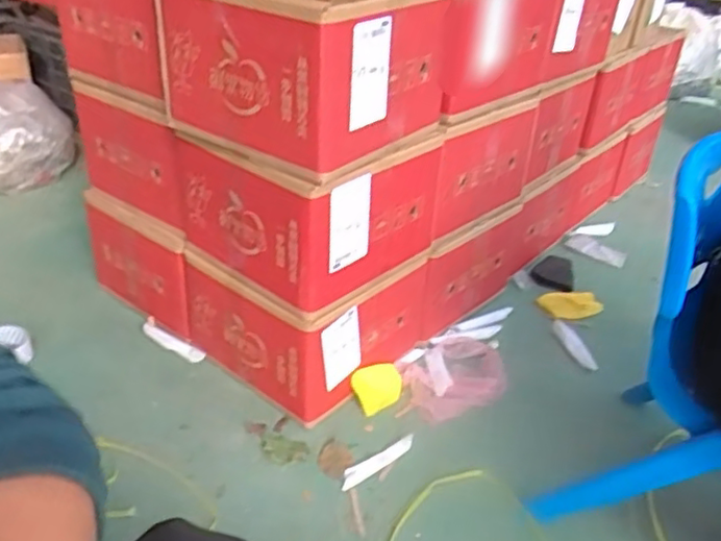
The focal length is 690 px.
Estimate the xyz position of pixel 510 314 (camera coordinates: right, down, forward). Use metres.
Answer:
(0.307, 0.090, 1.411)

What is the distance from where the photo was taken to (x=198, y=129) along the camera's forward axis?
97.1cm

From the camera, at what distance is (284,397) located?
109.6 centimetres

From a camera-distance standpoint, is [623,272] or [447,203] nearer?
[447,203]

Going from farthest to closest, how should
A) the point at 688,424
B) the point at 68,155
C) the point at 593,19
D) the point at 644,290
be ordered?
1. the point at 68,155
2. the point at 644,290
3. the point at 593,19
4. the point at 688,424

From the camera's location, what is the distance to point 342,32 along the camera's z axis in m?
0.788

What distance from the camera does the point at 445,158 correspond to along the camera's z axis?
1.092 meters

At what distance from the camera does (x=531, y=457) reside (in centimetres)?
105.1

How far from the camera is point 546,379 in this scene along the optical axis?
1218mm

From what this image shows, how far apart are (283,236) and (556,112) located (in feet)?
2.321

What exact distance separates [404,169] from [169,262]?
452 mm

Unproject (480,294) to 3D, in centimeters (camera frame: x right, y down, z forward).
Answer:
(24.1, 4.8, 137.6)

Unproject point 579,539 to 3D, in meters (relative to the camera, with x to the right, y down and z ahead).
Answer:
(0.296, 0.363, 0.929)

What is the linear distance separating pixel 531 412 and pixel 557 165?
1.926 ft

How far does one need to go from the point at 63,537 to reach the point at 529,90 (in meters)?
1.144

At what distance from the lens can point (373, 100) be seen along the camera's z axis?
887 mm

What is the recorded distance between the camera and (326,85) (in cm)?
80.6

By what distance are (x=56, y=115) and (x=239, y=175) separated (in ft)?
3.513

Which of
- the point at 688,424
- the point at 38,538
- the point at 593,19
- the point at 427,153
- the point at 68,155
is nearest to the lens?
the point at 38,538

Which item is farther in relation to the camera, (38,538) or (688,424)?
(688,424)

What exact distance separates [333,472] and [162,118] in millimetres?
597

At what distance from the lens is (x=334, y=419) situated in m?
1.111
